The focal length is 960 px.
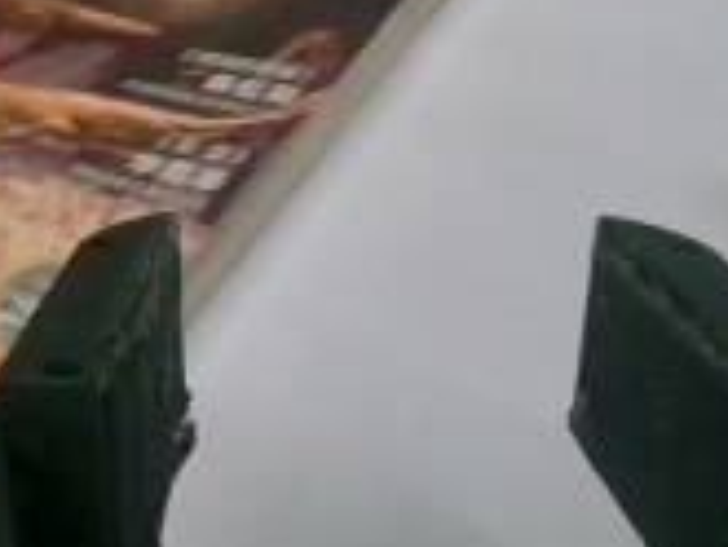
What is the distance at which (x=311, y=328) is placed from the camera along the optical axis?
199 millimetres

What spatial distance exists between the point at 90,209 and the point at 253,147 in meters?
0.041

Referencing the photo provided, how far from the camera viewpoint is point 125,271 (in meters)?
0.091

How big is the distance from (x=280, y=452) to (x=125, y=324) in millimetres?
101

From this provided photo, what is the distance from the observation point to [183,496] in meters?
0.172

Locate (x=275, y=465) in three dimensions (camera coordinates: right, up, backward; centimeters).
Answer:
(-1.6, -3.5, -17.7)

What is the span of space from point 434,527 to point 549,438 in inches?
1.14

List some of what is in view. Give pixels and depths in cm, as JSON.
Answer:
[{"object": "magazine", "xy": [15, 103], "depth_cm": 23.8}]

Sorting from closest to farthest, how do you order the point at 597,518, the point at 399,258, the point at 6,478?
the point at 6,478, the point at 597,518, the point at 399,258

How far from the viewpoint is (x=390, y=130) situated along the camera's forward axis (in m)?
0.244

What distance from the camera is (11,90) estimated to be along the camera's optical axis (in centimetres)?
24.2

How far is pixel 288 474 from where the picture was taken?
0.176 meters

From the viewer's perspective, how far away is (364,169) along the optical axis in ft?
0.765

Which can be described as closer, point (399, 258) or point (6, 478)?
point (6, 478)

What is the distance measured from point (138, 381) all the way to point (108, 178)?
0.147 meters

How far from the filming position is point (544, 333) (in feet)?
0.655

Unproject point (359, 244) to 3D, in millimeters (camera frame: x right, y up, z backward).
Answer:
(-1, 6, -216)

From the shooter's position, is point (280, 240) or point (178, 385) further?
point (280, 240)
